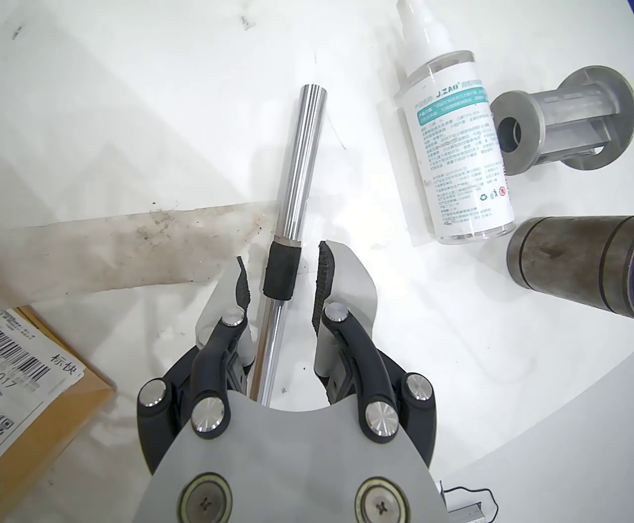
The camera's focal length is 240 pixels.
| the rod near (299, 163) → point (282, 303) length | 9 cm. |
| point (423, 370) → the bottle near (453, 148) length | 15 cm. |
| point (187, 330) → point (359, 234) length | 13 cm. |
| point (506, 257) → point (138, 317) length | 26 cm. |
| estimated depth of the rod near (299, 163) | 14 cm. |
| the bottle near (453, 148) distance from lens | 12 cm. |
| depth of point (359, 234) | 16 cm. |
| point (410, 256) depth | 16 cm. |
